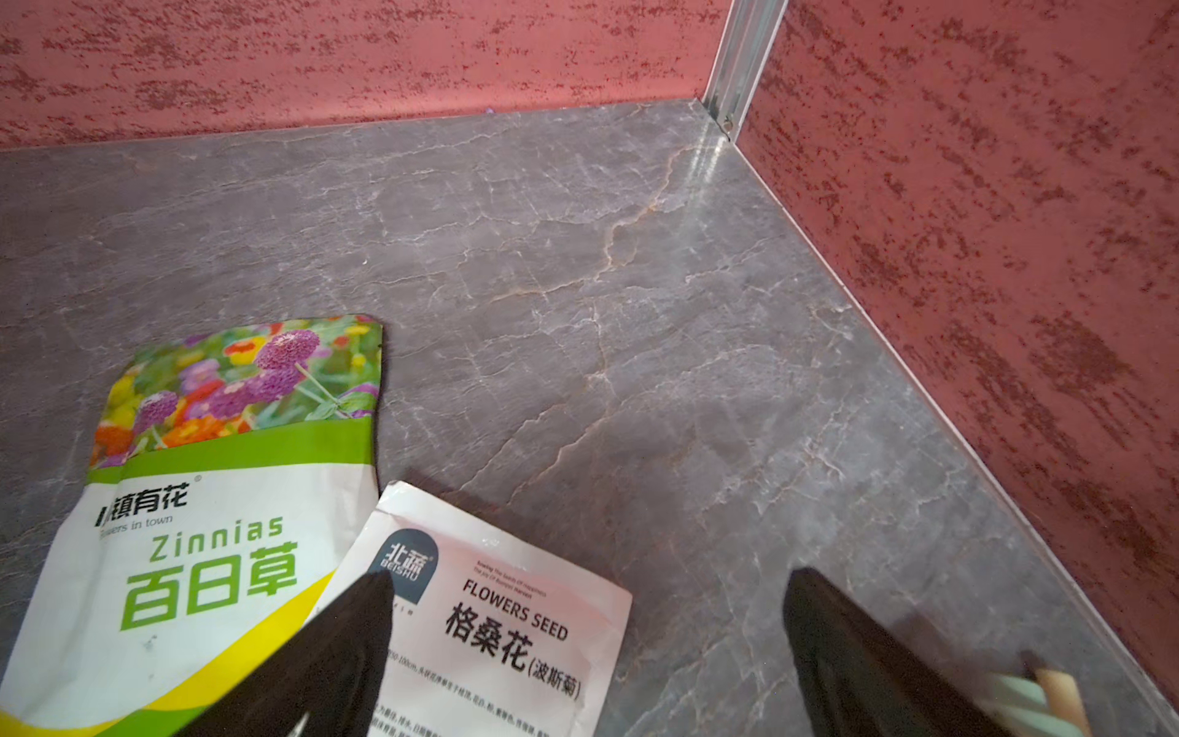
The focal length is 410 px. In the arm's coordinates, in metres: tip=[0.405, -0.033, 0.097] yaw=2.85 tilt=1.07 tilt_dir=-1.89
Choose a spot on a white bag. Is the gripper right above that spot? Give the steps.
White bag: at (505, 631)
Where the gripper would land: (572, 626)
Gap right in the image: about -0.026 m
Gap up in the image: about -0.001 m
Image right, in the arm's axes = (cos(yaw), sin(yaw)) = (cos(2.85), sin(2.85)) = (-0.958, 0.287)
Image up, in the arm's axes = (-sin(yaw), cos(yaw)) = (-0.287, -0.958)
Move = gap right * image right + gap up * image up = -0.026 * (-0.958, 0.287) + (-0.001) * (-0.287, -0.958) = (0.025, -0.007) m
New position = tip + move = (0.405, -0.033) + (0.025, -0.007) = (0.430, -0.040) m
Length of the move = sqrt(0.025^2 + (-0.007)^2) = 0.026 m
Lined up (within 0.02 m)? 0.026 >= 0.02, so no
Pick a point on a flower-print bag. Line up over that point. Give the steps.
Flower-print bag: at (210, 511)
Where the gripper would land: (572, 626)
Gap right in the image: about -0.150 m
Gap up in the image: about 0.036 m
Image right, in the arm's axes = (cos(yaw), sin(yaw)) = (cos(2.85), sin(2.85)) = (-0.958, 0.287)
Image up, in the arm's axes = (-sin(yaw), cos(yaw)) = (-0.287, -0.958)
Move = gap right * image right + gap up * image up = -0.150 * (-0.958, 0.287) + 0.036 * (-0.287, -0.958) = (0.133, -0.078) m
New position = tip + move = (0.405, -0.033) + (0.133, -0.078) = (0.538, -0.111) m
Length of the move = sqrt(0.133^2 + (-0.078)^2) = 0.154 m
Already lined up (within 0.02 m)? 0.154 >= 0.02, so no
